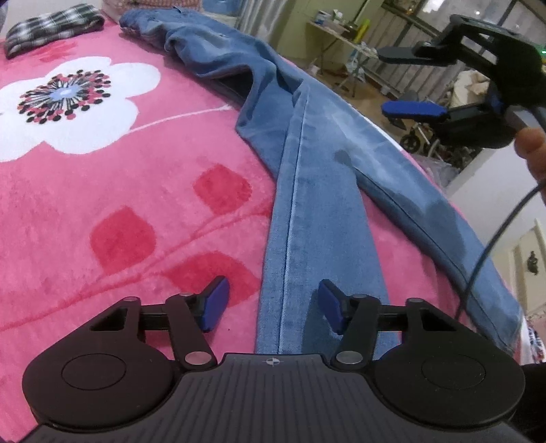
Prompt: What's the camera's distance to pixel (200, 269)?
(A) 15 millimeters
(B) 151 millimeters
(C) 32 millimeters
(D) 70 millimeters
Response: (B) 151 millimeters

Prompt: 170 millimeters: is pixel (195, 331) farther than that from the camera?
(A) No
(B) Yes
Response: (A) No

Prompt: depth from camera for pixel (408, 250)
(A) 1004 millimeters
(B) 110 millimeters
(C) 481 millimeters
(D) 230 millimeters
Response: (D) 230 millimeters

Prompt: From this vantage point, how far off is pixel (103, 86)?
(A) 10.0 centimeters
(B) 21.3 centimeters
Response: (B) 21.3 centimeters

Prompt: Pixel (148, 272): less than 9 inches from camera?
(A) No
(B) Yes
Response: (B) Yes

